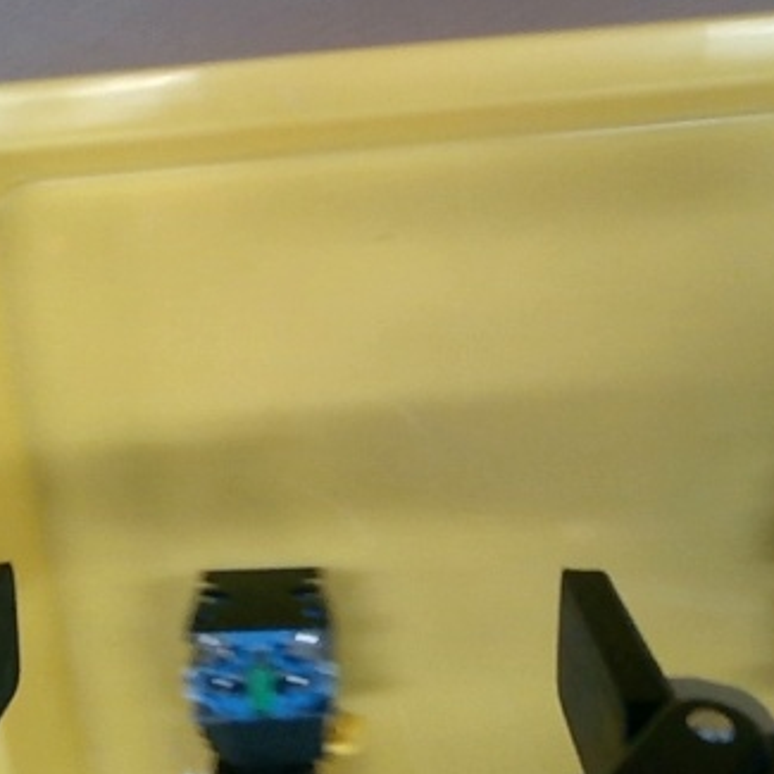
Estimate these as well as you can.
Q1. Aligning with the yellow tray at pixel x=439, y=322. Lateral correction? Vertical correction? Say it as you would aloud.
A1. Thirty-three millimetres right / thirty-three millimetres up

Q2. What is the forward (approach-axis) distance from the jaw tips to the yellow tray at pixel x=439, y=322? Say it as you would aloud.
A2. Eighty-one millimetres

